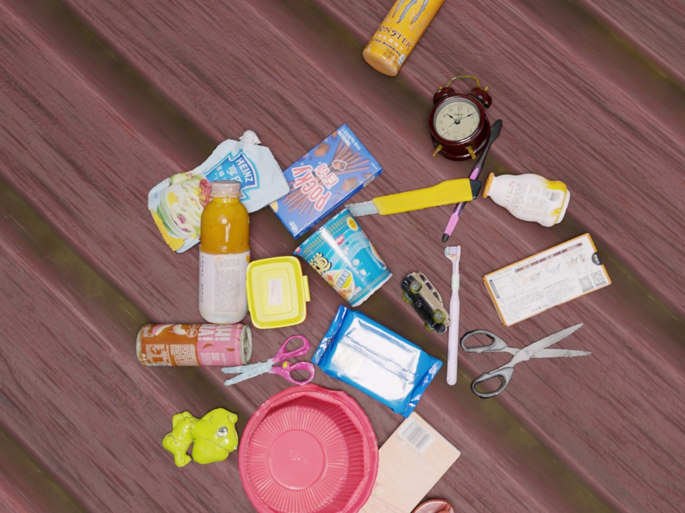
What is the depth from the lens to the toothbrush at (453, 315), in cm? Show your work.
Opposite edges: (451, 246), (451, 385)
Actual span across the view: about 18.9 cm
Apparent span = 385 - 246 = 139 px
Focal length: about 650 px
Distance from the camera = focal length * actual span / apparent span = 650 * 18.9 / 139 = 88.4 cm
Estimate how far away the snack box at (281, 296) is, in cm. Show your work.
Opposite edges: (278, 256), (278, 327)
Actual span across the view: about 9.6 cm
Apparent span = 327 - 256 = 71 px
Distance from the camera = focal length * actual span / apparent span = 650 * 9.6 / 71 = 87.9 cm
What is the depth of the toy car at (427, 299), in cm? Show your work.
Opposite edges: (405, 276), (447, 330)
Actual span across the view: about 9.2 cm
Apparent span = sqrt((447 - 405)^2 + (330 - 276)^2) = 68 px
Distance from the camera = focal length * actual span / apparent span = 650 * 9.2 / 68 = 87.9 cm
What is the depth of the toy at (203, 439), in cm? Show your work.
Opposite edges: (162, 439), (238, 439)
Actual span across the view: about 10.3 cm
Apparent span = 238 - 162 = 76 px
Distance from the camera = focal length * actual span / apparent span = 650 * 10.3 / 76 = 88.1 cm
